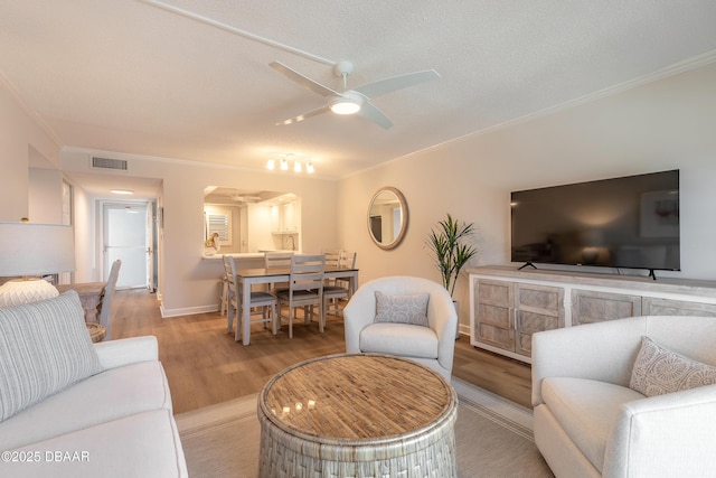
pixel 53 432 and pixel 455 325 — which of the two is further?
pixel 455 325

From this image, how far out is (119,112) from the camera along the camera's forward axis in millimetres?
3131

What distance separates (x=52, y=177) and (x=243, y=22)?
421cm

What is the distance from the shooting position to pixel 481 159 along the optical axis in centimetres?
386

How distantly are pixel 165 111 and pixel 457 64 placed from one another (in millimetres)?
2687

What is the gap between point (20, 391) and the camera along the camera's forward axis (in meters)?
1.26

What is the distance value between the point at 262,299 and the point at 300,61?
2.68 m

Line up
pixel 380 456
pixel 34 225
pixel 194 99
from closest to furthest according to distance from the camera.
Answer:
pixel 380 456
pixel 34 225
pixel 194 99

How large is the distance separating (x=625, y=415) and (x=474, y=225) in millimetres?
3051

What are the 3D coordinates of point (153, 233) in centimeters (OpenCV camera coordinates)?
(-488, -13, 772)

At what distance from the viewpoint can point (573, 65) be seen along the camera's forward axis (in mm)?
2365

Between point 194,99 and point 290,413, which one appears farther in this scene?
point 194,99

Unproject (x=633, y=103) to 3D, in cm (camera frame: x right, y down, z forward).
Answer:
(227, -112, 266)

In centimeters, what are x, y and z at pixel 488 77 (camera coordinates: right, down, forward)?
(102, -127, 254)

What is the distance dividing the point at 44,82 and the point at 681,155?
4957 millimetres

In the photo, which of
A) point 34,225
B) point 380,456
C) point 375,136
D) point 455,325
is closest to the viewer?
point 380,456

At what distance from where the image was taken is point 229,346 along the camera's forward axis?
3650 mm

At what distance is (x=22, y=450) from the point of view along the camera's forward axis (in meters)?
1.04

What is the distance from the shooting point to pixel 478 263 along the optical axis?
12.8 ft

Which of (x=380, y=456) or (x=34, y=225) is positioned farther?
(x=34, y=225)

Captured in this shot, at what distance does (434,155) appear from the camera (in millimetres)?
4473

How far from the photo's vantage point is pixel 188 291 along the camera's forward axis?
17.0ft

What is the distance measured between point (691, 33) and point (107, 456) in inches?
142
